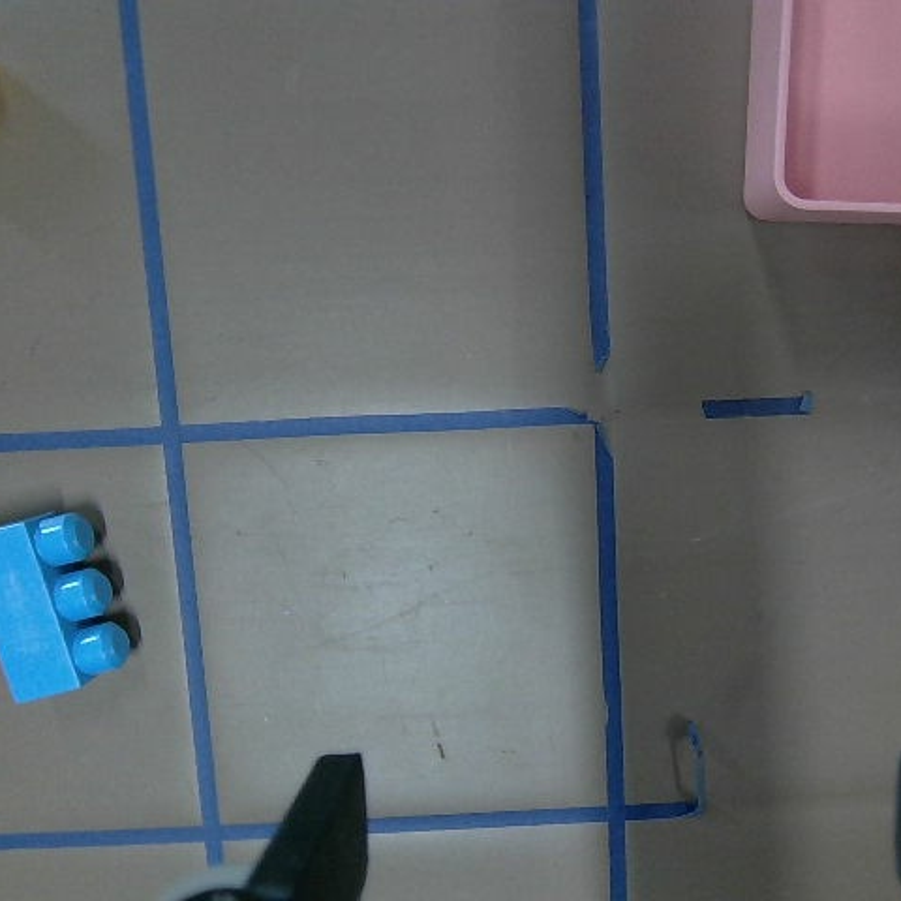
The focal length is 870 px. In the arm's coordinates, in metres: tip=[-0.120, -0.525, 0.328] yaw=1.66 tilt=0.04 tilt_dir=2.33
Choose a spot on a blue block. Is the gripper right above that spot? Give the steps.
Blue block: at (42, 601)
Spot straight below the gripper: (578, 502)
Error right in the picture ≈ -0.290 m
Error up in the picture ≈ -0.042 m
Picture right, in the arm's axes = (cos(yaw), sin(yaw)) = (cos(1.66), sin(1.66)) = (-0.089, 0.996)
Picture up, in the arm's axes = (-sin(yaw), cos(yaw)) = (-0.996, -0.089)
Move = error right × picture right + error up × picture up = -0.290 × (-0.089, 0.996) + (-0.042) × (-0.996, -0.089) = (0.068, -0.285) m
Goal = tip + move = (-0.120, -0.525) + (0.068, -0.285) = (-0.052, -0.810) m
Length of the move = √(0.068² + (-0.285)²) = 0.293 m
Lined up (within 0.02 m)? 0.293 ≥ 0.02, so no
